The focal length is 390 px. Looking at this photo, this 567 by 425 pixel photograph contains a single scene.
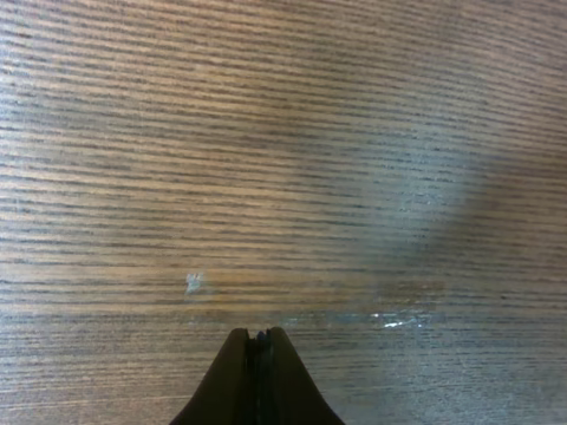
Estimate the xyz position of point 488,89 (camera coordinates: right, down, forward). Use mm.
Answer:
(65, -39, 125)

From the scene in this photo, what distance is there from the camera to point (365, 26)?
0.356 ft

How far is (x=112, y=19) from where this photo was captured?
91 millimetres

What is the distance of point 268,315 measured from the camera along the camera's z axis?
4.90 inches

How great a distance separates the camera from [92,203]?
101 mm

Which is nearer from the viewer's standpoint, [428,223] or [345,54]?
[345,54]

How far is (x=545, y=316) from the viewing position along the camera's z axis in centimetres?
15.9

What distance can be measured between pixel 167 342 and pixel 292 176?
64 millimetres

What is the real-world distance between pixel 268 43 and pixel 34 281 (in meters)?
0.09

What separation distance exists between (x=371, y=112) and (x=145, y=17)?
67mm

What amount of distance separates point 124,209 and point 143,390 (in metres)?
0.06

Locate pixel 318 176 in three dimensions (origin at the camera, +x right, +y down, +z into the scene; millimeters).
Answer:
(10, -11, 117)

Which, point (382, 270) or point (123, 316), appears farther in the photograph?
point (382, 270)

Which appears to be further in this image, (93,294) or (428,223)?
(428,223)

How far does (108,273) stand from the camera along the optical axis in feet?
0.35

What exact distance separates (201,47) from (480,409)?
175mm

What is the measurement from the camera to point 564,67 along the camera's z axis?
0.427 feet

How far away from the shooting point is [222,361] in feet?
0.24

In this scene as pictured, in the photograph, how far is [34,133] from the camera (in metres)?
0.09

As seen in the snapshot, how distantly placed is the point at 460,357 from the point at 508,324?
2.3 cm

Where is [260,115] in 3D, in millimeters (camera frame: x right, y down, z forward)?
(-7, -27, 107)
